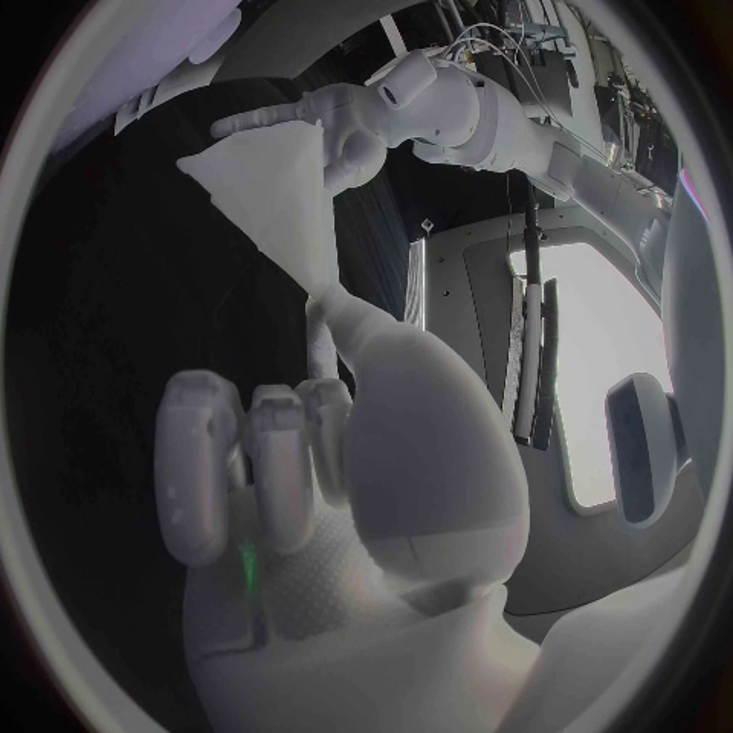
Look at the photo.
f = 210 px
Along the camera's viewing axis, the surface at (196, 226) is 43 centimeters out.
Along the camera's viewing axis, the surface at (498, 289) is 163 centimeters out.
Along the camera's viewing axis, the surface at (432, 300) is 202 centimeters out.
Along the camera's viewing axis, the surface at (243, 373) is 57 centimeters out.
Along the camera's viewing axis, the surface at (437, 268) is 223 centimeters out.
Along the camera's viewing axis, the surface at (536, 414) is 38 centimeters out.
